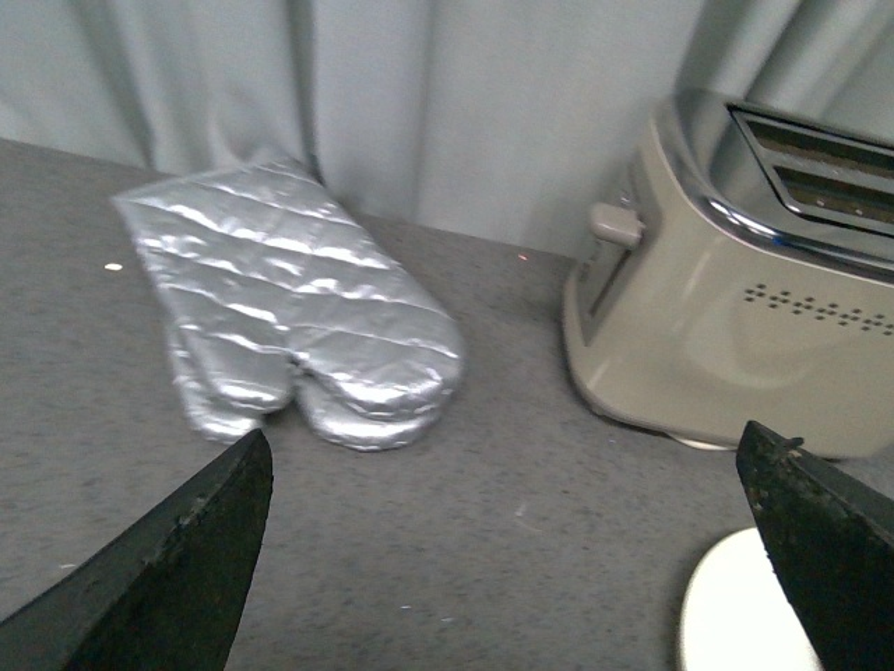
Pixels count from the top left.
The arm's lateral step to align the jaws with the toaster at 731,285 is 14 cm right.
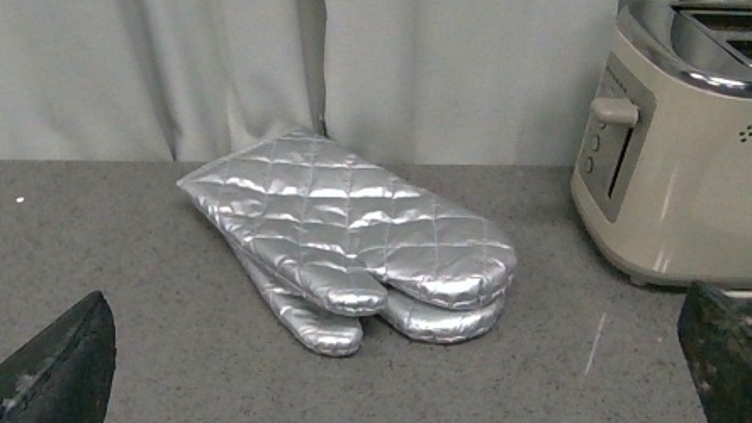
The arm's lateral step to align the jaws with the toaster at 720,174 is 26 cm right.
